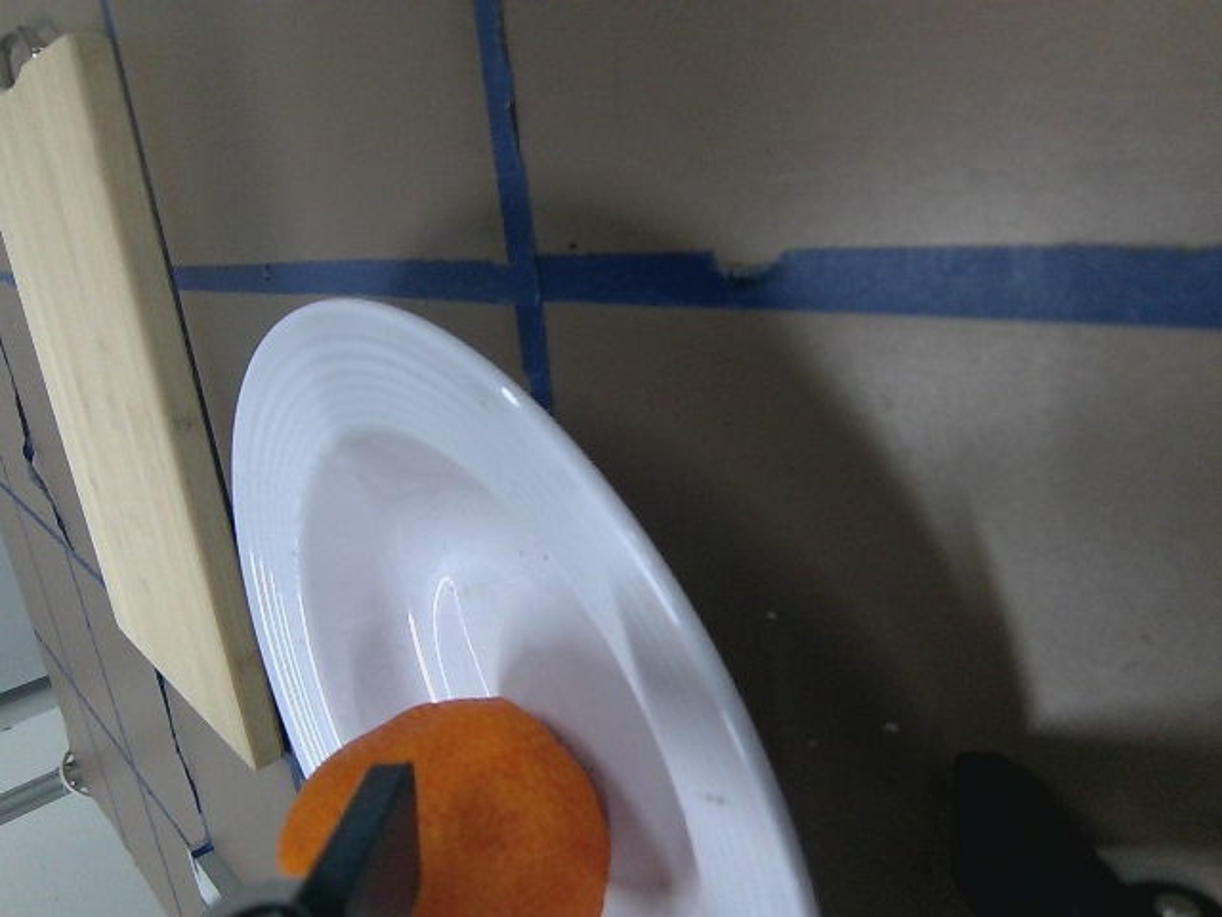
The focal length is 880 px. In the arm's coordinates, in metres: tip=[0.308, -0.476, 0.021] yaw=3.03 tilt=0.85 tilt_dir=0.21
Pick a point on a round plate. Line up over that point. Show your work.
Round plate: pixel (440, 549)
Where the gripper would land: (760, 729)
Offset right in the image: about -0.098 m
Offset up in the image: about 0.010 m
Image right, in the arm's axes = (cos(yaw), sin(yaw)) = (cos(3.03), sin(3.03)) = (-0.994, 0.111)
Image up, in the arm's axes = (-sin(yaw), cos(yaw)) = (-0.111, -0.994)
Move = offset right * image right + offset up * image up = -0.098 * (-0.994, 0.111) + 0.010 * (-0.111, -0.994) = (0.096, -0.021) m
Target = tip + move = (0.308, -0.476) + (0.096, -0.021) = (0.404, -0.497) m
Length of the move = sqrt(0.096^2 + (-0.021)^2) = 0.098 m
Lined up already (within 0.02 m)? 0.098 >= 0.02, so no
